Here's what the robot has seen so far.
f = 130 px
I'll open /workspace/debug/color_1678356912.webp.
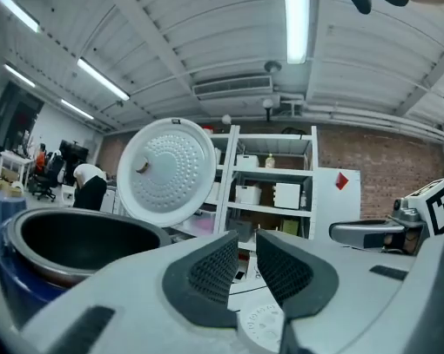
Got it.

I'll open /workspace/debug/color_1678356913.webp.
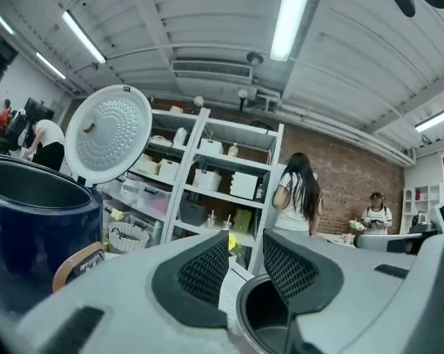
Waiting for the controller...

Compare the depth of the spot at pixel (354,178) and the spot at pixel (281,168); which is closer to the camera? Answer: The spot at pixel (281,168).
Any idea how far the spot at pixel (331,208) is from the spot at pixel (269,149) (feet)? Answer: 5.0 feet.
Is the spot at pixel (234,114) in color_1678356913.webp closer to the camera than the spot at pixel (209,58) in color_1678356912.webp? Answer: No.
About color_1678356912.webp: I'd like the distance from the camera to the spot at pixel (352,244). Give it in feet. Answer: 0.4 feet.
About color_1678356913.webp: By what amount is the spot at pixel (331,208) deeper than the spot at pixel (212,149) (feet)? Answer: 1.0 feet.
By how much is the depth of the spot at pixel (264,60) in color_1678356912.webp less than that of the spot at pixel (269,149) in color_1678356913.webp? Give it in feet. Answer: 2.5 feet.
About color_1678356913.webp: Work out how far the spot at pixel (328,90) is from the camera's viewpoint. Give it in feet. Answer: 4.5 feet.
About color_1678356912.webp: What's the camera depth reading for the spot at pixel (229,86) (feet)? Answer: 5.5 feet.
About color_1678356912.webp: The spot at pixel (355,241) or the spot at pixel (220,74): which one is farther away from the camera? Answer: The spot at pixel (220,74).
